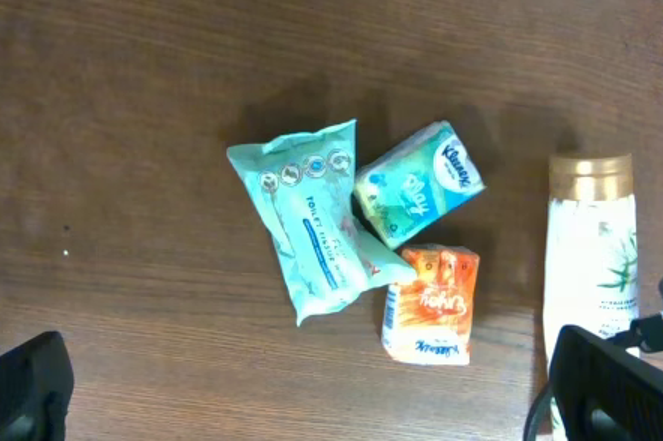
To line up with the orange packet located at (x=428, y=317), the gripper must shift right.
To center on the tan cap located at (x=588, y=180), the arm must translate right.
To line the gripper up with the teal wipes pack located at (x=294, y=170), it needs to move 1.2 cm left.
The approach-axis offset between the TCP and the teal wipes pack located at (x=294, y=170) is 19.6 cm.
